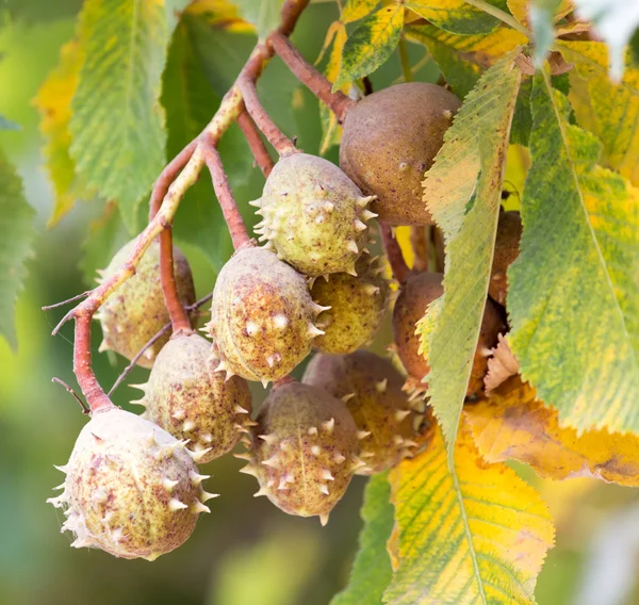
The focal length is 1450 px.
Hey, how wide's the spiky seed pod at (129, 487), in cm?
4.5 cm
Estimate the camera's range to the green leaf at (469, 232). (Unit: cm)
41.3 cm
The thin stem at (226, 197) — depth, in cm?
47.7 cm
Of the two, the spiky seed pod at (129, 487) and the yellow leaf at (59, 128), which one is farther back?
the yellow leaf
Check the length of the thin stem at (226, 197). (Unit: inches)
1.4 in
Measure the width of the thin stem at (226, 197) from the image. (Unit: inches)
0.2 in
